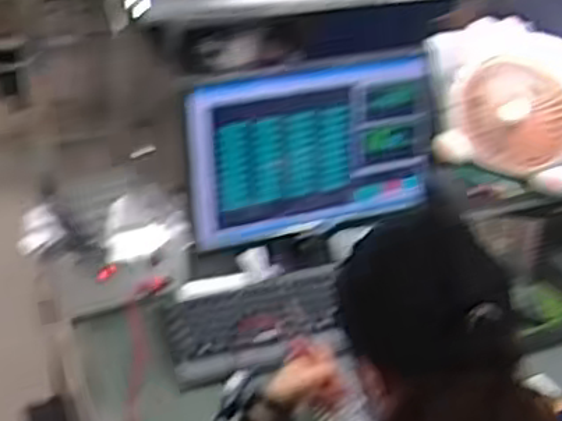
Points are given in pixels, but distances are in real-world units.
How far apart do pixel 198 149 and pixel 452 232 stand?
1.874ft

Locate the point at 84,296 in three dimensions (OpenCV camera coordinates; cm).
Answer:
(-29.7, 12.9, 132.8)

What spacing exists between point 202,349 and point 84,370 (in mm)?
192

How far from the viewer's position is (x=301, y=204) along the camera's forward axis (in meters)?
1.450

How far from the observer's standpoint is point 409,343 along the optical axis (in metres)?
0.804

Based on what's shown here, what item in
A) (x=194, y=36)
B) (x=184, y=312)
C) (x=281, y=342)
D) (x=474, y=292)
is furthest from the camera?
(x=194, y=36)

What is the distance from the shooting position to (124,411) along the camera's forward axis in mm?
1186

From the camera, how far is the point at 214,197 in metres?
1.353

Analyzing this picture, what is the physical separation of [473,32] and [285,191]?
1.314 feet

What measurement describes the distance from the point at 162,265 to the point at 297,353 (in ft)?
1.029

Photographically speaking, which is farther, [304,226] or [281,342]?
[304,226]

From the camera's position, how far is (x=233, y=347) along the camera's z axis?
1277mm

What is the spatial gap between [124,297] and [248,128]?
1.036 ft

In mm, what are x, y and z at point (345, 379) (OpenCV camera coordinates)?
(82, 219, 1159)

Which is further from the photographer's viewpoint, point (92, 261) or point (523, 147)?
point (523, 147)

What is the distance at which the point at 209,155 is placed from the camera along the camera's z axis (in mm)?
1326

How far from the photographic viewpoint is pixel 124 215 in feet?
4.064

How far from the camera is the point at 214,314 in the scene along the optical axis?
133.9cm

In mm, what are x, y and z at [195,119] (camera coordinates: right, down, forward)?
(-129, -137, 1328)

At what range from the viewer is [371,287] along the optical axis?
84.8 cm

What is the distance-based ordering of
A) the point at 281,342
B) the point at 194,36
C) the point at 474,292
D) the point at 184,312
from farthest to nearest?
the point at 194,36
the point at 184,312
the point at 281,342
the point at 474,292

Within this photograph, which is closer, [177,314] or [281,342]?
[281,342]

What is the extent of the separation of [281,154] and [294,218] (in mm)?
125
